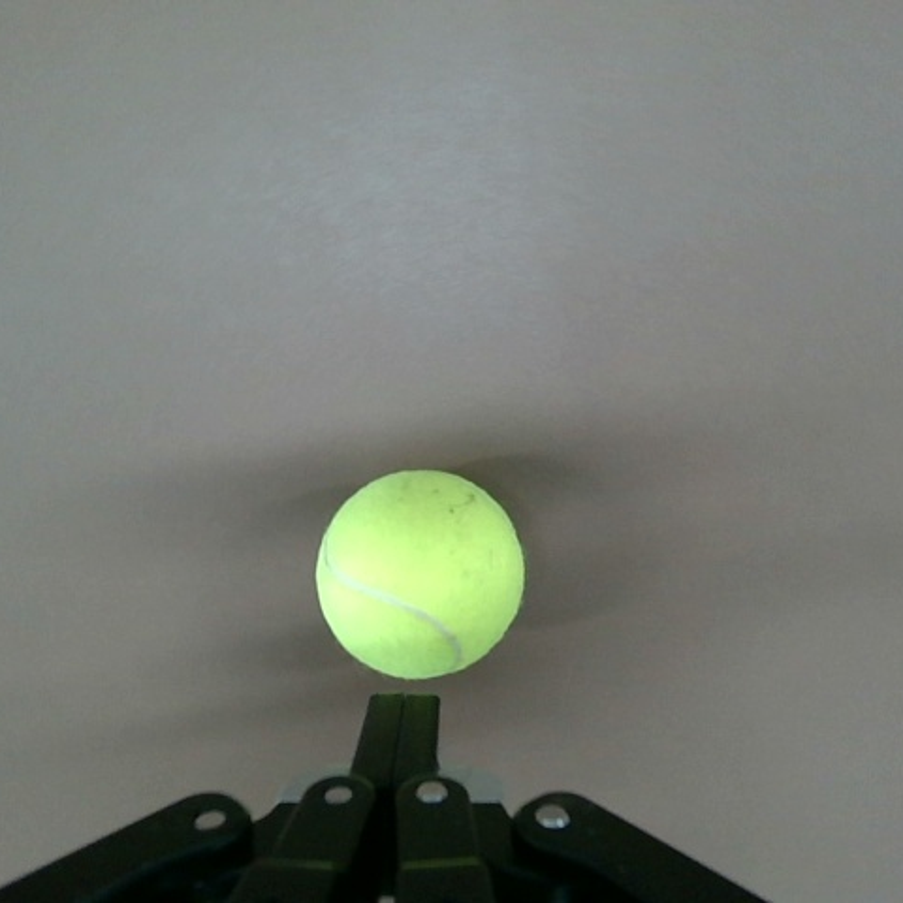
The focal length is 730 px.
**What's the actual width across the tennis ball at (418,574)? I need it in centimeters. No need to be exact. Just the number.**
6

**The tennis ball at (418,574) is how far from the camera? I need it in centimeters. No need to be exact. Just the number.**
18

